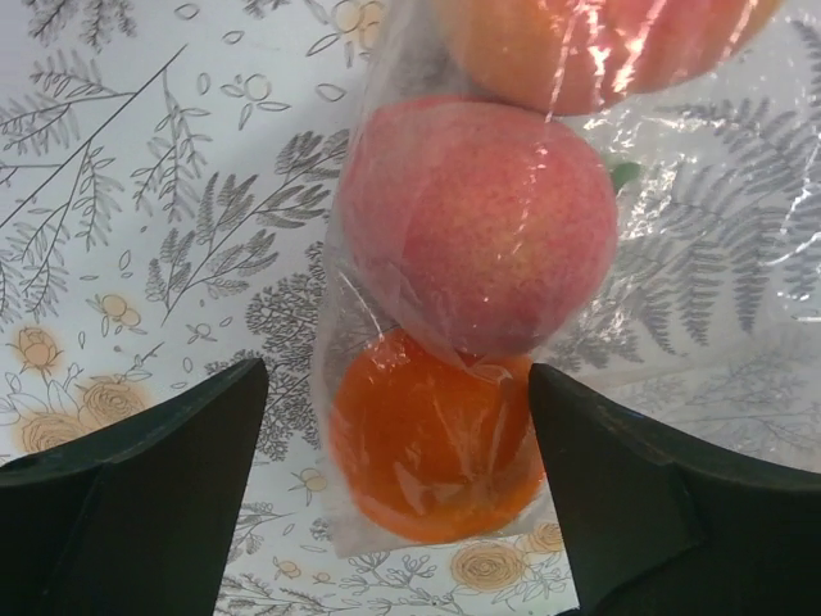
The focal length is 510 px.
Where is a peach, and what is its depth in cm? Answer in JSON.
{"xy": [480, 218], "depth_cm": 11.4}
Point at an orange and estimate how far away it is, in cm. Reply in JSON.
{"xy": [434, 448], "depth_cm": 13.5}
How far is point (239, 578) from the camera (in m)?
0.278
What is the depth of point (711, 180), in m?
0.173
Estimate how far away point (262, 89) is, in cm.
16.5
